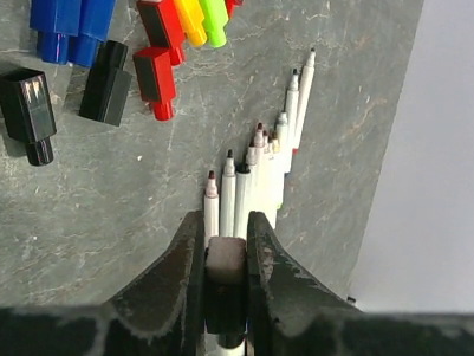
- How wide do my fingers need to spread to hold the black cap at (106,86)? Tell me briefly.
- Maybe 16 mm.
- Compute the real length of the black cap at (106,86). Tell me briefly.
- Around 32 mm long.
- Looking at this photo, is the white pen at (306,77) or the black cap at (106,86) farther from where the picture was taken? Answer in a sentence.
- The white pen is further.
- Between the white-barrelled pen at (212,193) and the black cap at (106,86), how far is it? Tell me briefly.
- 117 mm or so.
